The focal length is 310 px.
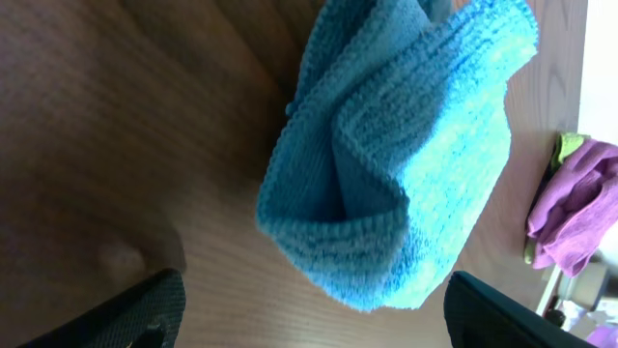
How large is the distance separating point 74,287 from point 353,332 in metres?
0.163

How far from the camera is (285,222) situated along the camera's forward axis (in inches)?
3.60

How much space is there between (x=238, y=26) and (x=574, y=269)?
0.634m

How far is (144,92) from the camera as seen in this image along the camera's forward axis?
0.081 meters

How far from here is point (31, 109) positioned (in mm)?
67

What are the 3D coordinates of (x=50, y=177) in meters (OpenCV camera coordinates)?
(-0.061, 0.001, 0.073)

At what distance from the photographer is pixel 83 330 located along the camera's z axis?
0.194ft

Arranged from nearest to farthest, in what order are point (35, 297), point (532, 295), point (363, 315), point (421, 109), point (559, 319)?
1. point (35, 297)
2. point (421, 109)
3. point (363, 315)
4. point (532, 295)
5. point (559, 319)

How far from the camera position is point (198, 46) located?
8.6cm

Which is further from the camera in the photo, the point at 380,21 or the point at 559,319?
the point at 559,319

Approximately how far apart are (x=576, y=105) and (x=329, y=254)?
0.574 meters

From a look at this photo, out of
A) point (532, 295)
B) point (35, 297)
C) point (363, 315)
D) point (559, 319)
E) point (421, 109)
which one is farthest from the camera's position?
point (559, 319)

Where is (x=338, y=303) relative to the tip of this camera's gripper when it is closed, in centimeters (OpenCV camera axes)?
(1.6, 3.9, 8.1)

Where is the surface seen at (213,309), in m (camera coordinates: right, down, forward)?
(-0.037, 0.051, 0.117)

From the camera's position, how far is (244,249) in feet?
0.390

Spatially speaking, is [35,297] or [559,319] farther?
[559,319]

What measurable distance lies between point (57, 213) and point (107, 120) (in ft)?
0.084

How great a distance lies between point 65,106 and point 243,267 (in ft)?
0.256

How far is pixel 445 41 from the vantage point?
9.5 centimetres

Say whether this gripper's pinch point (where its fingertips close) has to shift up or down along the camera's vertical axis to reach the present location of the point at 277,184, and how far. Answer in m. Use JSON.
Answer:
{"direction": "up", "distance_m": 0.031}

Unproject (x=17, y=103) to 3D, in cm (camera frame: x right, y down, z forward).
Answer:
(-6.2, -1.5, 6.5)

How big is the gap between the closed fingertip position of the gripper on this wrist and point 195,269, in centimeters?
4.0

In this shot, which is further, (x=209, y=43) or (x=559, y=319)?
(x=559, y=319)

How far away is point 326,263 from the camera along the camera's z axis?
0.093 m

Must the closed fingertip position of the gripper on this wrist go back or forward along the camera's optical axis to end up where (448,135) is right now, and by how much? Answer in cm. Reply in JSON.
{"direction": "forward", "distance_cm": 2.8}

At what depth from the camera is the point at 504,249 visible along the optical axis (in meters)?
0.421

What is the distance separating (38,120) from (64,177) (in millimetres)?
14
